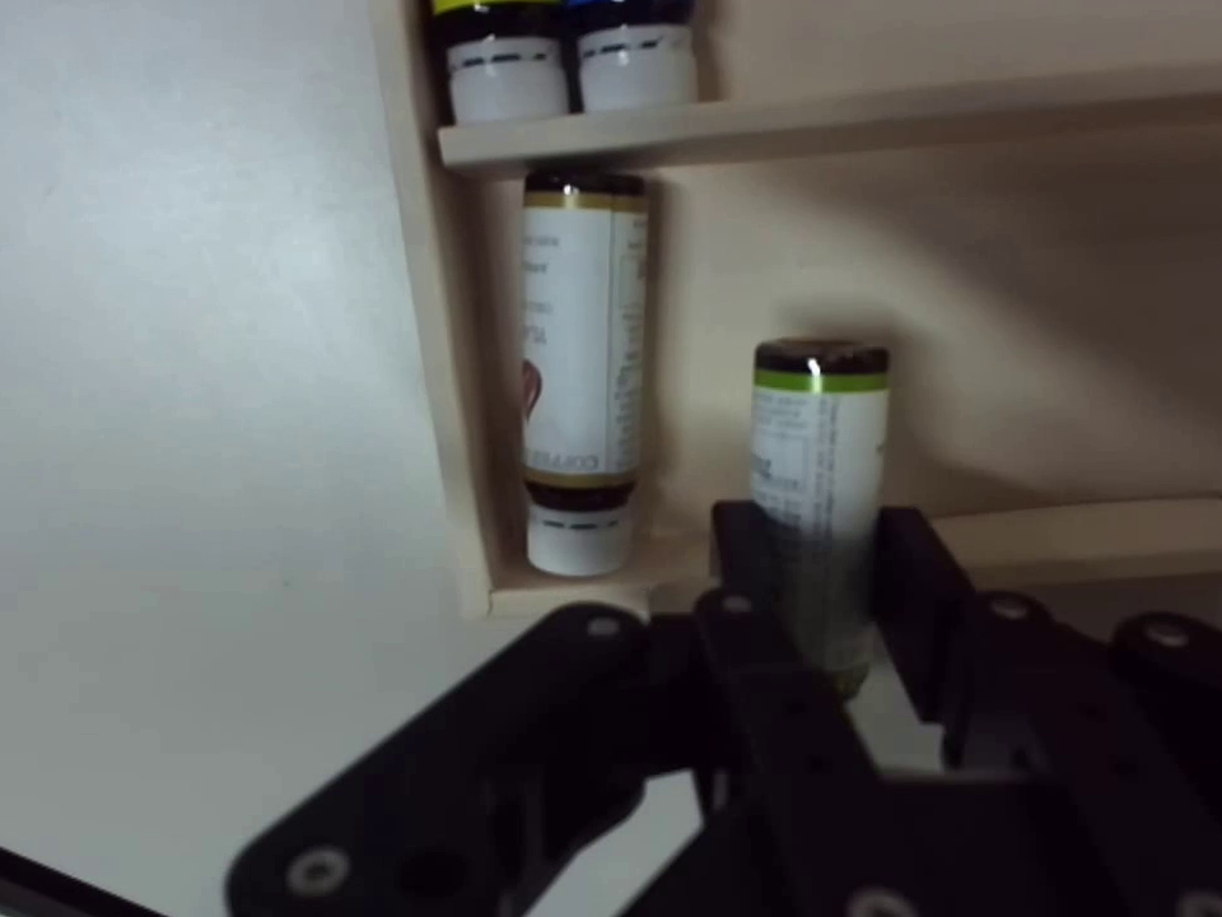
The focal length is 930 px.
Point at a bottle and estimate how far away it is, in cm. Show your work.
Pixel: (583, 208)
Endpoints: (582, 576), (585, 175)
Span in the image = √((585 − 582)² + (576 − 175)²) = 401 px
Real span ≈ 8.0 cm
Depth = focal length × real span / span in the image = 930 × 8.0 / 401 = 18.6 cm
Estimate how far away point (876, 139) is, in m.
0.183
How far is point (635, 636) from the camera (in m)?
0.119
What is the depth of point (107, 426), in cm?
20.6
